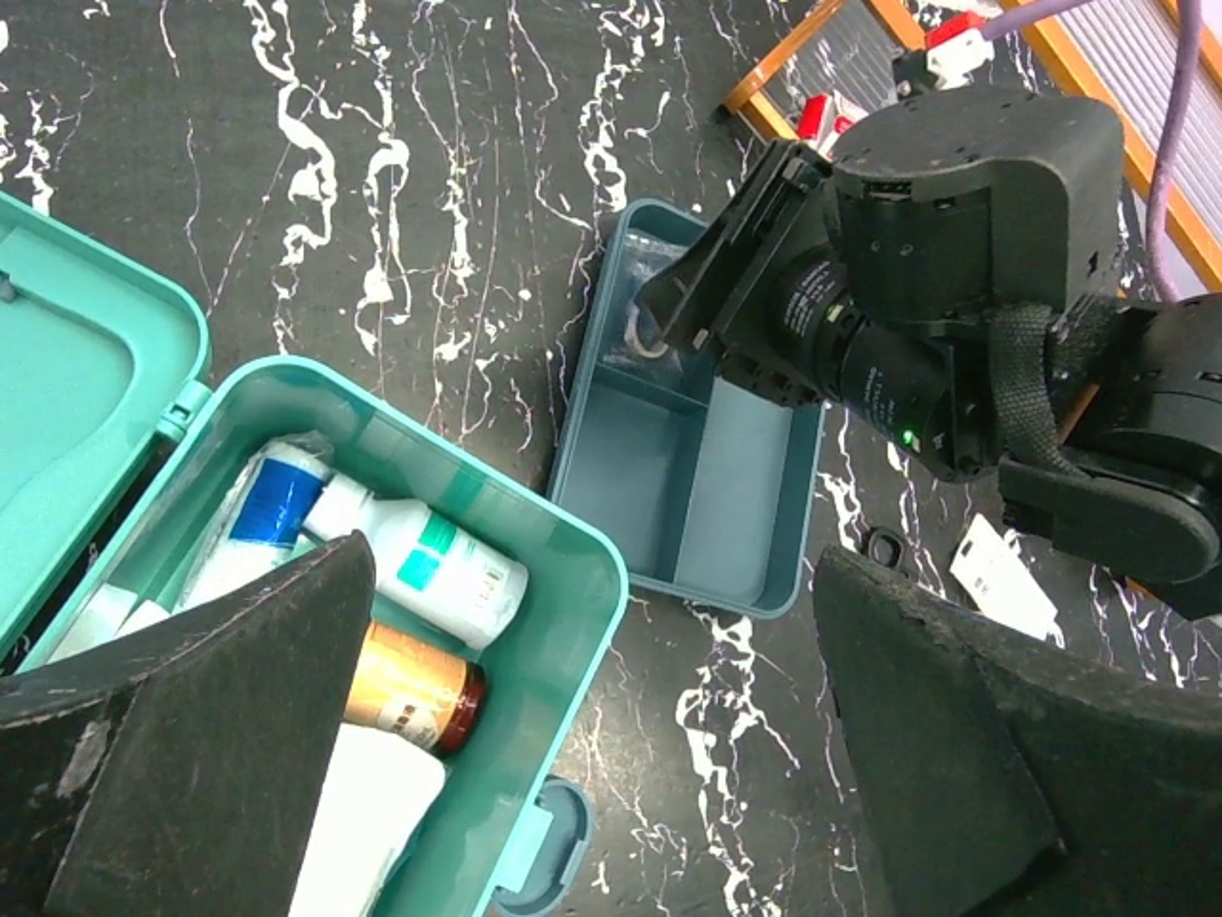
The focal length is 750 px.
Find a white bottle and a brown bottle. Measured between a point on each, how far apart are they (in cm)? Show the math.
White bottle: at (443, 574), depth ≈ 32.9 cm
Brown bottle: at (417, 692), depth ≈ 31.7 cm
Offset across the image ≈ 4.9 cm
Depth offset = 32.9 − 31.7 = 1.2 cm
Straight-line distance = √(offset across the image² + depth offset²) = √(4.9² + 1.2²) = 5.0 cm
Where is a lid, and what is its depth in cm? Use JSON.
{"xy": [104, 342], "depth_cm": 24.9}
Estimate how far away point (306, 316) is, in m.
0.367
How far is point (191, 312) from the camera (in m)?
0.240
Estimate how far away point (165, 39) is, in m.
0.360
